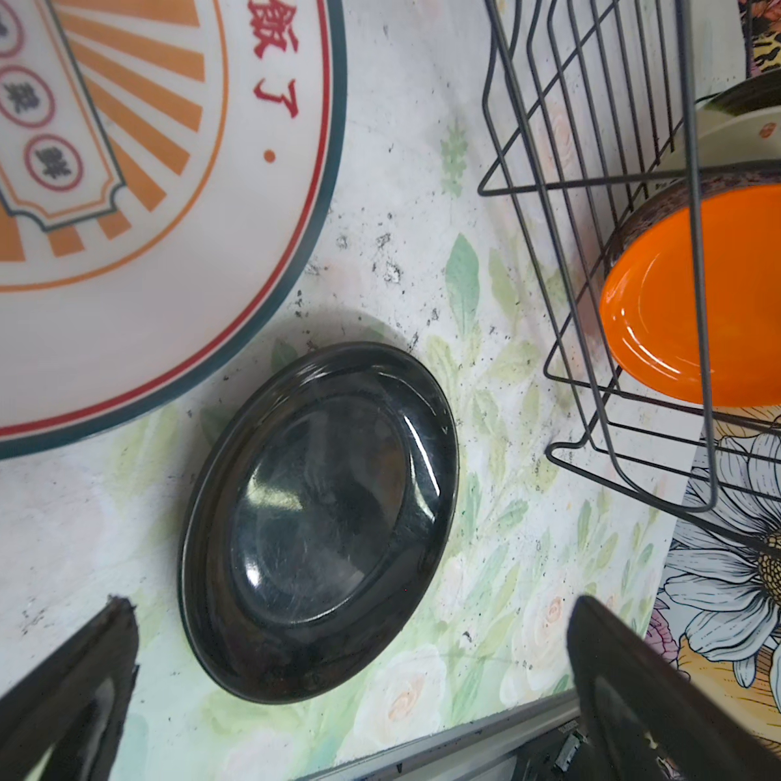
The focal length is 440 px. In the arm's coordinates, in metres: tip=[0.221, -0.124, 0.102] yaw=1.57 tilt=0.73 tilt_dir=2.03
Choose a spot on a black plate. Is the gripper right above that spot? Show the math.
Black plate: at (321, 521)
Spot straight below the gripper: (214, 503)
Offset right in the picture ~ 0.053 m
Offset up in the picture ~ -0.028 m
Picture right, in the arm's axes = (cos(yaw), sin(yaw)) = (cos(1.57), sin(1.57)) = (0.001, 1.000)
Picture up, in the arm's axes = (-sin(yaw), cos(yaw)) = (-1.000, 0.001)
Move = offset right * picture right + offset up * picture up = 0.053 * (0.001, 1.000) + (-0.028) * (-1.000, 0.001) = (0.028, 0.053) m
Goal = tip + move = (0.221, -0.124) + (0.028, 0.053) = (0.249, -0.071) m
Length of the move = sqrt(0.028**2 + 0.053**2) = 0.060 m
Lined up (within 0.02 m)? 0.060 >= 0.02, so no
